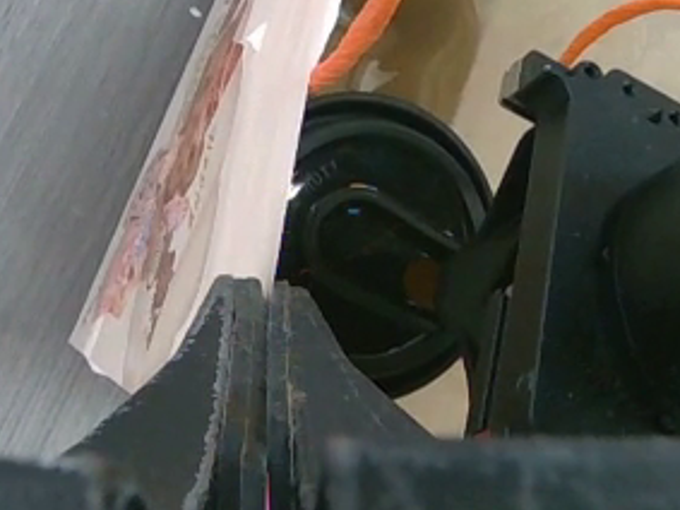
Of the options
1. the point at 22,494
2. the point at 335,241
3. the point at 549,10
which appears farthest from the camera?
the point at 549,10

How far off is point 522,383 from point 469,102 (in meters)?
0.242

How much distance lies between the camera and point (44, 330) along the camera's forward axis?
0.383 meters

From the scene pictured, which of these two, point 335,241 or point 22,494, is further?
point 335,241

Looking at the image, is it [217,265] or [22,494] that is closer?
[22,494]

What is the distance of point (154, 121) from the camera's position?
401 mm

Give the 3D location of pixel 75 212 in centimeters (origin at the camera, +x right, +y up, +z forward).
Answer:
(-11.1, 1.8, 38.8)

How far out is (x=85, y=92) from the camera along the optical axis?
39.0 cm

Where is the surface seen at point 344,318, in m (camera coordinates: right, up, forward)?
(0.001, -0.017, 0.262)

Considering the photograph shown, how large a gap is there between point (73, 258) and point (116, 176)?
0.039 m

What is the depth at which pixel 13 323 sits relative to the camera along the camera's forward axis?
1.240 ft

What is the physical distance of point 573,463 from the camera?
3.6cm

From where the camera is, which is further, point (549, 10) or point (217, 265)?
point (549, 10)

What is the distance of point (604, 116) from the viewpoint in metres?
0.175

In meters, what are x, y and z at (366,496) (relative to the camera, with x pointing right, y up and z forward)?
(0.001, -0.009, 0.035)

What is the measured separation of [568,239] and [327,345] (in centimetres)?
6.2

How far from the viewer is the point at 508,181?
0.226 meters

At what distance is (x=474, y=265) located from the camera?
0.810 ft

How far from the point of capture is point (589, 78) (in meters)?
0.177

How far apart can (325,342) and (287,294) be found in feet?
0.075

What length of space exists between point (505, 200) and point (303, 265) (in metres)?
0.057

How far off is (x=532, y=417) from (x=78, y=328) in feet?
0.877

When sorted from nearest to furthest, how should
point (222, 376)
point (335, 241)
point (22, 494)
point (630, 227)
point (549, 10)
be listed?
point (22, 494), point (222, 376), point (630, 227), point (335, 241), point (549, 10)
